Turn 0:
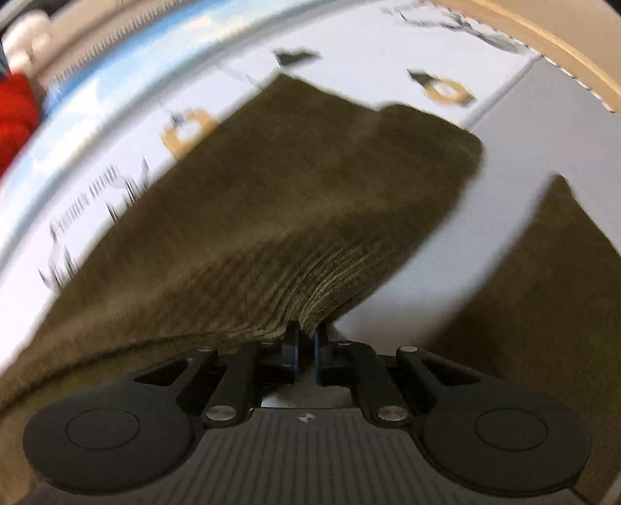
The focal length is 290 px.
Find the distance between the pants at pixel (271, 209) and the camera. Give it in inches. 7.4 in.
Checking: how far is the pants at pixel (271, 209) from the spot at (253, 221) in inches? 0.5 in.
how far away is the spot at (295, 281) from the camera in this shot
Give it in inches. 6.1 in.
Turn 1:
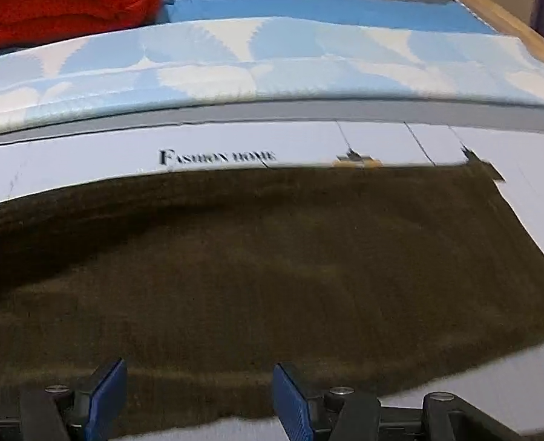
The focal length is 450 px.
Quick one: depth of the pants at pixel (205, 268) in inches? 14.1 in.
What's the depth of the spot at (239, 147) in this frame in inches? 19.7 in.
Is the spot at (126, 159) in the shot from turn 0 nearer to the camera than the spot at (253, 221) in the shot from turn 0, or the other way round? The spot at (253, 221) in the shot from turn 0.
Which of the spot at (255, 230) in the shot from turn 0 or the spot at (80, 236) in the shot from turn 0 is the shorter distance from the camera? The spot at (255, 230) in the shot from turn 0.
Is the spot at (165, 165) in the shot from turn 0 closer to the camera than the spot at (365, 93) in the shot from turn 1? Yes.
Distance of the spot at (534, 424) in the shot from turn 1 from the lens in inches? 11.4 in.
